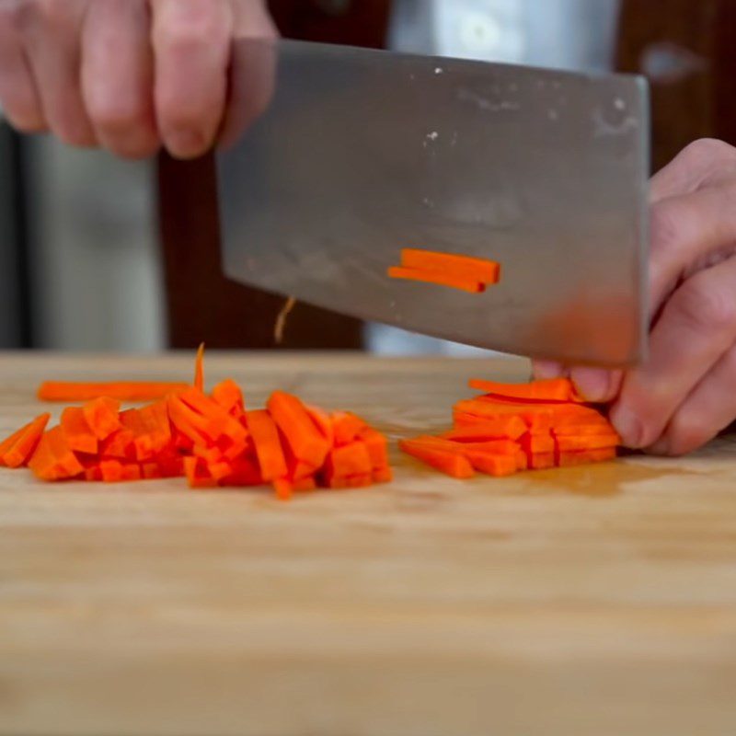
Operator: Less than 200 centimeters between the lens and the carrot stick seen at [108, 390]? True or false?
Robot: true
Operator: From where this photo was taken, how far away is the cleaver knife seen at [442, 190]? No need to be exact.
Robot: 80 centimeters
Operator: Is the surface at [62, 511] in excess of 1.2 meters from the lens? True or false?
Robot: false
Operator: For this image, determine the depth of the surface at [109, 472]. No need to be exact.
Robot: 75 centimeters
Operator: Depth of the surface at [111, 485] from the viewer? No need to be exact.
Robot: 75 centimeters
